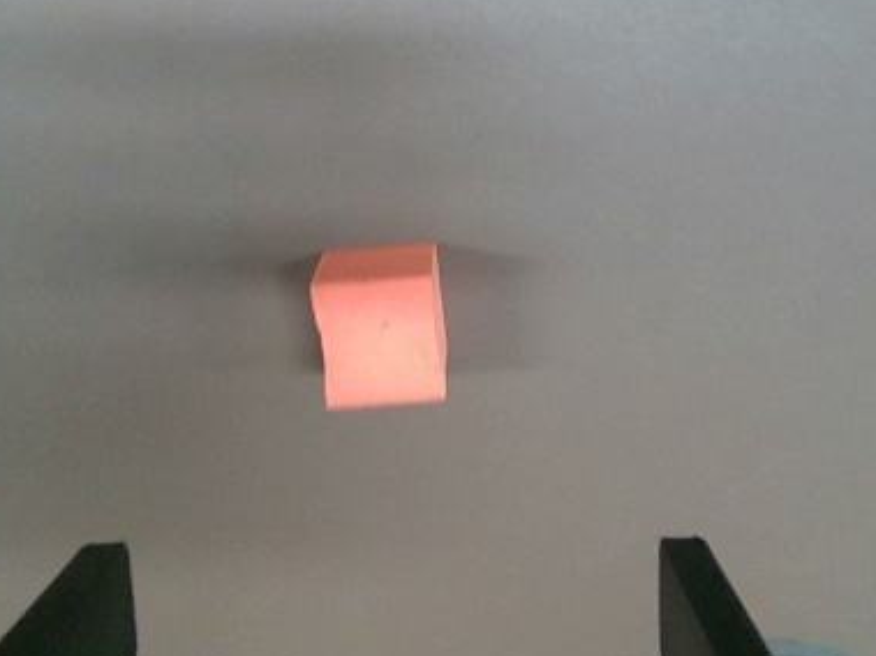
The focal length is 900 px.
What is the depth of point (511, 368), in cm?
49.2
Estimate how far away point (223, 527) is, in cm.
52.3
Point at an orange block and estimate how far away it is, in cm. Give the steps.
Position in the image: (375, 296)
Endpoints: (320, 331), (442, 321)
Size in the image = sqrt((442 - 320)**2 + (331 - 321)**2) = 122 px
Actual size ~ 5.8 cm
Distance from the camera = focal length * actual size / size in the image = 900 * 5.8 / 122 = 42.8 cm
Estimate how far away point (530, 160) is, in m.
0.462
